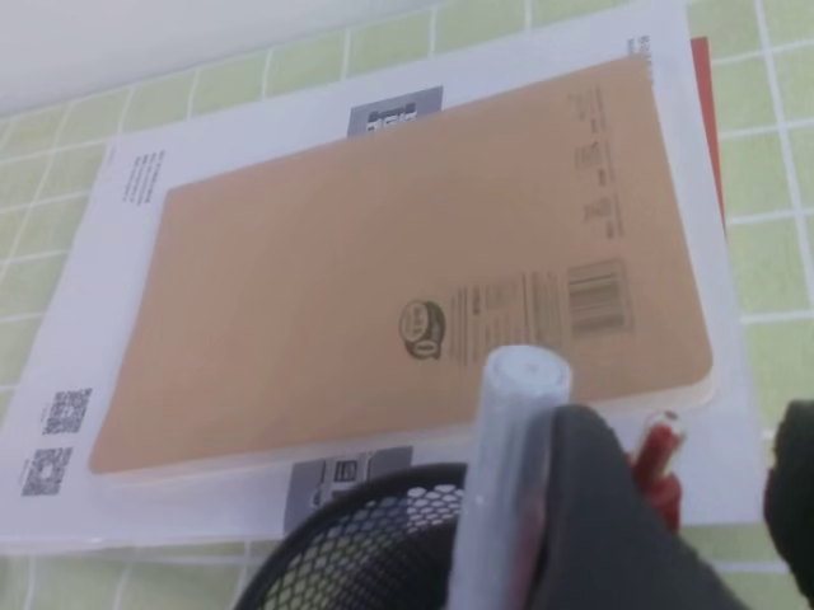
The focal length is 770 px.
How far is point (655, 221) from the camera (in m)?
0.259
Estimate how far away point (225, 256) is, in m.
0.322
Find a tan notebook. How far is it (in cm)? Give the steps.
Pixel: (380, 278)
Endpoints: (132, 337), (680, 216)
Size in pixels = √((680 - 132)² + (337 - 216)²) = 561 px
Actual size ≈ 21.3 cm
Distance = focal length · actual size / size in pixels = 770 · 21.3 / 561 = 29.2 cm
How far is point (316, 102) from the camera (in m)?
0.367
